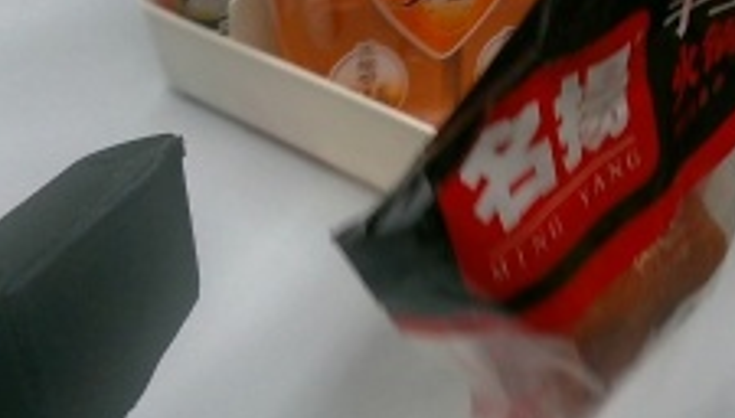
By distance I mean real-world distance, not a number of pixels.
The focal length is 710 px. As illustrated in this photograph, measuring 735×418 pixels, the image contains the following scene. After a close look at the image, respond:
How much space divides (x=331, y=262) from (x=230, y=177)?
2.58 inches

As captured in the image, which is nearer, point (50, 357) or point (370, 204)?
point (50, 357)

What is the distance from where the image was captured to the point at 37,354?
6.7 cm

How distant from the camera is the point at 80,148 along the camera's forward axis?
0.32 metres

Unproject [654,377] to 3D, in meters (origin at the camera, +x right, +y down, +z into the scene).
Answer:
(0.102, 0.060, 0.241)

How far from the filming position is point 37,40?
1.264 feet

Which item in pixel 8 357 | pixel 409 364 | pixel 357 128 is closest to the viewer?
pixel 8 357

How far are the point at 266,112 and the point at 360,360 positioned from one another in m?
0.12

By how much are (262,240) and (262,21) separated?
0.311 feet

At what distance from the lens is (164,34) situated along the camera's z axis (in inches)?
12.58

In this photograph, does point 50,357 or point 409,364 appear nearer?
point 50,357

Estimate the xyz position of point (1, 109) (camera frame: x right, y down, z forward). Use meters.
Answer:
(-0.165, -0.045, 0.342)

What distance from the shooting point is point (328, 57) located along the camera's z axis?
293mm

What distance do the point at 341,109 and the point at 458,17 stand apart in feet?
0.22

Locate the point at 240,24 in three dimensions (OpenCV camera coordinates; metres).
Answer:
(-0.052, -0.077, 0.302)

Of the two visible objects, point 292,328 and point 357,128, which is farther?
point 357,128

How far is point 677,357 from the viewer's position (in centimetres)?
24.8

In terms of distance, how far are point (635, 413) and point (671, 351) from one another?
0.108ft

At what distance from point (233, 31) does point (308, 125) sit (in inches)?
1.97

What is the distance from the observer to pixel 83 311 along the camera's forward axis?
2.88 inches

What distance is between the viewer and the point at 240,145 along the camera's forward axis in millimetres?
329

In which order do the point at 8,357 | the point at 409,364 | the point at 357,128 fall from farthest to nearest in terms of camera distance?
the point at 357,128
the point at 409,364
the point at 8,357

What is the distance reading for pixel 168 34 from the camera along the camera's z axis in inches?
12.52
